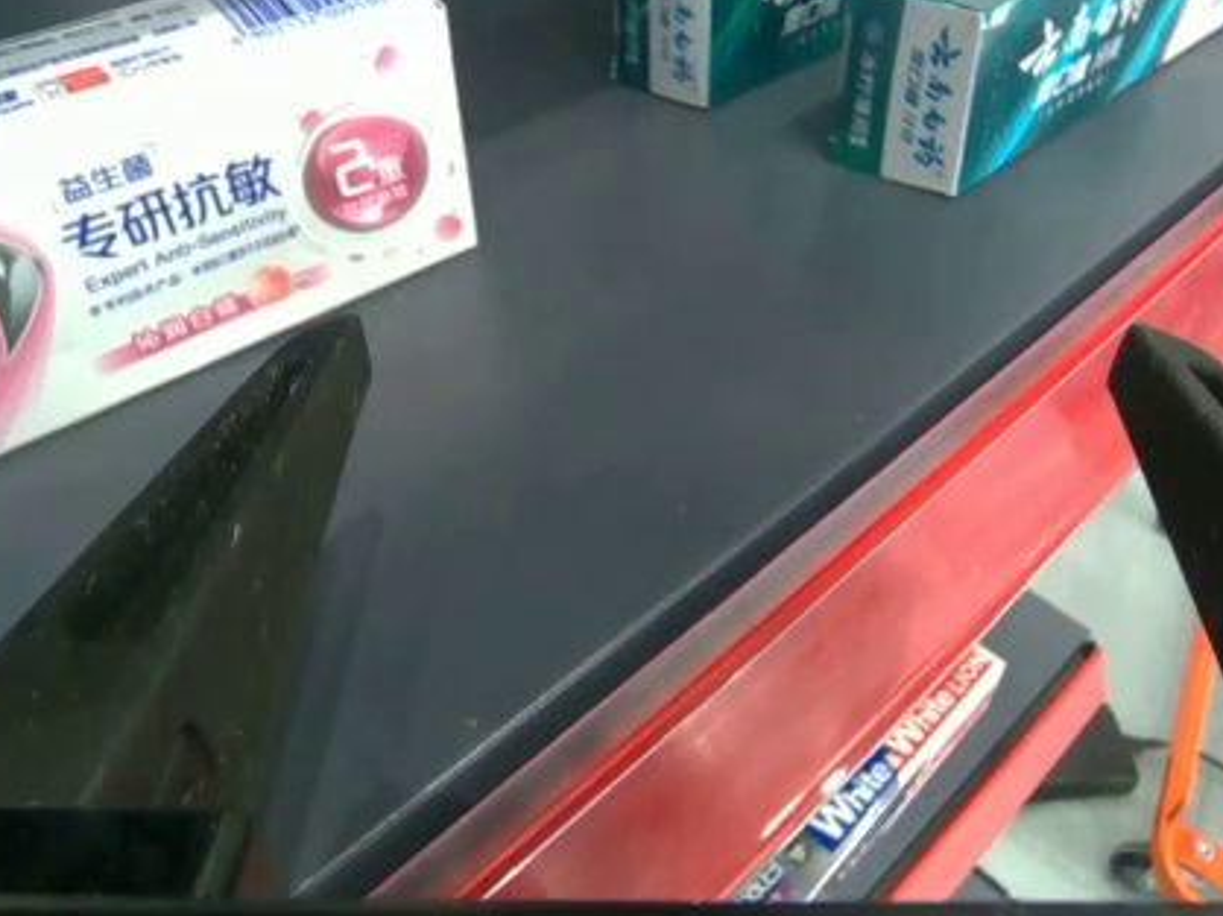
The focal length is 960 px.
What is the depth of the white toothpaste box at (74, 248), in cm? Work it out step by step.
Real size ≈ 7.8 cm
Opposite edges: (16, 40), (118, 403)
Size in the image = √((118 − 16)² + (403 − 40)²) = 377 px
Depth = focal length × real size ÷ size in the image = 960 × 7.8 ÷ 377 = 19.9 cm
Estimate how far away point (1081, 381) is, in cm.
24.8
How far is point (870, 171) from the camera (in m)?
0.295
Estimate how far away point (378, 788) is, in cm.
16.1
